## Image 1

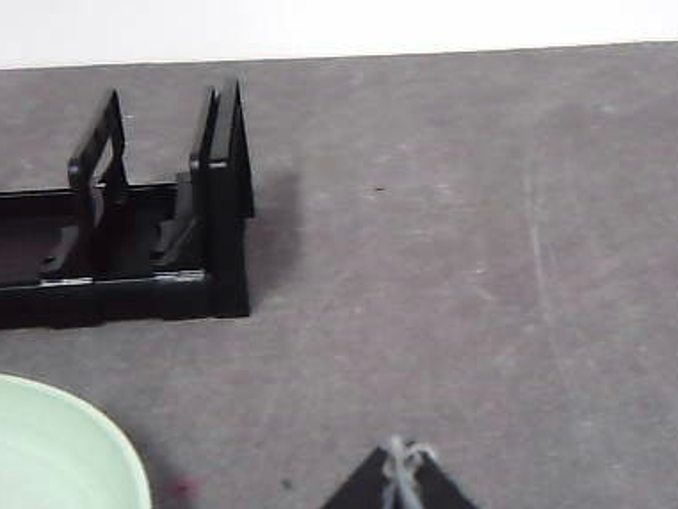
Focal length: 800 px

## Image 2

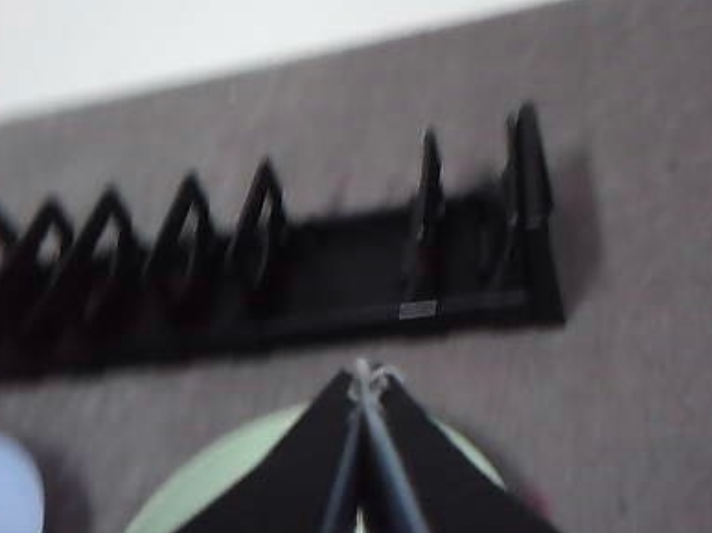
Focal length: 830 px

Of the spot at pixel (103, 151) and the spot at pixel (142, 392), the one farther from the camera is the spot at pixel (103, 151).
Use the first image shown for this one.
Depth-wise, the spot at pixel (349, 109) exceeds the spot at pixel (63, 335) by 24.8 cm.
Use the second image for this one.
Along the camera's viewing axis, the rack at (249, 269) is 54.3 cm out.
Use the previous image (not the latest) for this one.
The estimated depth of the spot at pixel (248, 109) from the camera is 63.7 cm.
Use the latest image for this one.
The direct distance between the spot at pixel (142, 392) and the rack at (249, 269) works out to 10.1 cm.
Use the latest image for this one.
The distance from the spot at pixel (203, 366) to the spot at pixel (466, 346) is 16.7 cm.
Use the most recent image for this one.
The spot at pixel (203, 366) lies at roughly 52.3 cm from the camera.
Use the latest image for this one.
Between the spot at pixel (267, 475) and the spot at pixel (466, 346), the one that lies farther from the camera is the spot at pixel (466, 346).
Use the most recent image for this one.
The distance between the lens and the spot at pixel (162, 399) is 51.3 cm.
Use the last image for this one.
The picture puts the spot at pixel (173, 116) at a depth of 79.9 cm.
